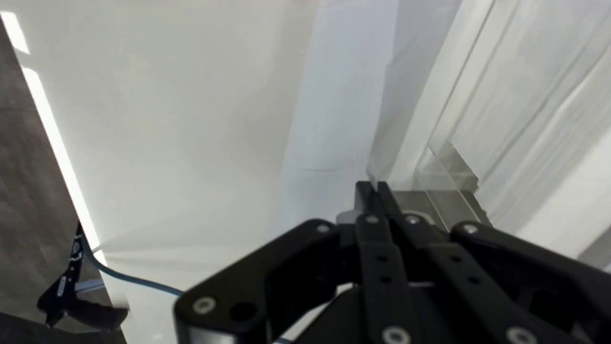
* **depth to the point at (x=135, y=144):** 42 cm
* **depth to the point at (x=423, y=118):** 46 cm
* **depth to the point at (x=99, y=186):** 45 cm
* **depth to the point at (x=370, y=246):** 10 cm
